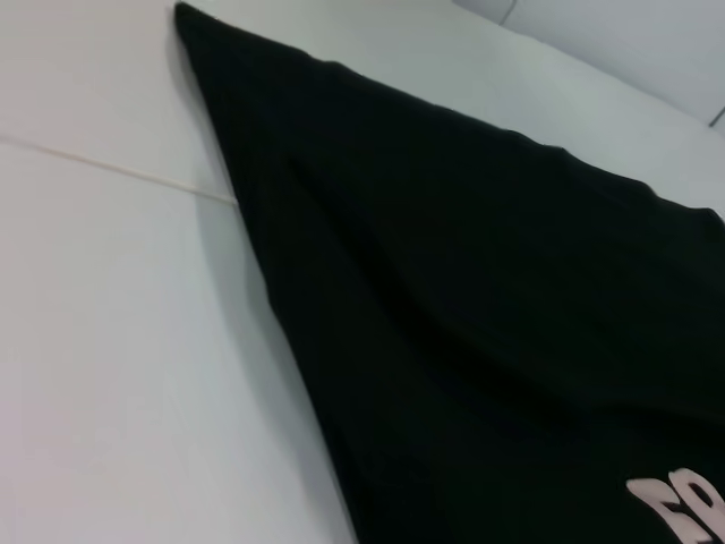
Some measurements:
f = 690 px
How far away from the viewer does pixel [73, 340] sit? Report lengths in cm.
Approx. 21.7 cm.

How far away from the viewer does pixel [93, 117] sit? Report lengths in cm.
Approx. 31.1 cm.

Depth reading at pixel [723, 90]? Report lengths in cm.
Approx. 100.9 cm.

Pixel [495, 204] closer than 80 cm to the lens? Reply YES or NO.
YES.

